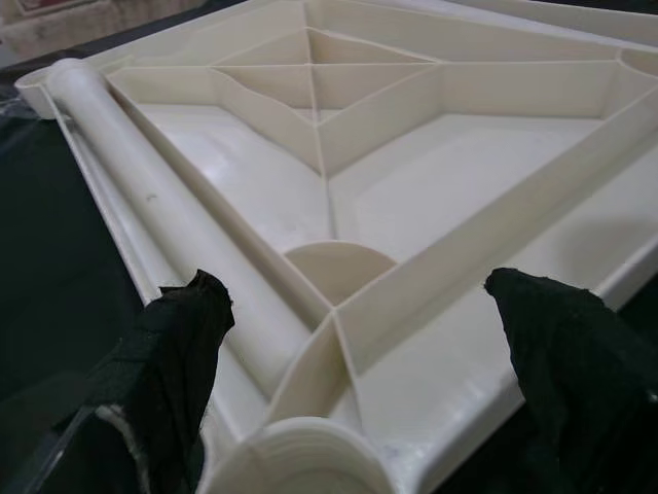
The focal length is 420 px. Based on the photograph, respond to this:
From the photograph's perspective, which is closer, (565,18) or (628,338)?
(628,338)

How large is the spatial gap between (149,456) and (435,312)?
0.12 m

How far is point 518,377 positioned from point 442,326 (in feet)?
0.21

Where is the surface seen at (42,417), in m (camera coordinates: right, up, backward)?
(-0.116, -0.067, -0.168)

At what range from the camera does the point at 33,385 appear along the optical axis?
18.1 centimetres

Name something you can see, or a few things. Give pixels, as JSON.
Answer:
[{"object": "corner socket", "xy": [299, 459]}]

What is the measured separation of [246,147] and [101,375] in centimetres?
24.2

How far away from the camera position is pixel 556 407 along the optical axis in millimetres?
76

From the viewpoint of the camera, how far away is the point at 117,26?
3.023ft

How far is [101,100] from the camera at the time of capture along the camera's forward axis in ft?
1.06

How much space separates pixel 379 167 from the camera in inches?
9.65

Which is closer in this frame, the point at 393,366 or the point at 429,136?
the point at 393,366

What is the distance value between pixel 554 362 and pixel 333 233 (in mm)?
142

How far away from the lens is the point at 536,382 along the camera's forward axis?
8.3cm

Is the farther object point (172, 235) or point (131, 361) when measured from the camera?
point (172, 235)

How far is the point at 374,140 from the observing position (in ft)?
0.84

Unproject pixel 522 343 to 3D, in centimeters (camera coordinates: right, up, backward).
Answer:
(3.9, -2.0, -8.7)

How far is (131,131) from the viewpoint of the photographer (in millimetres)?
283
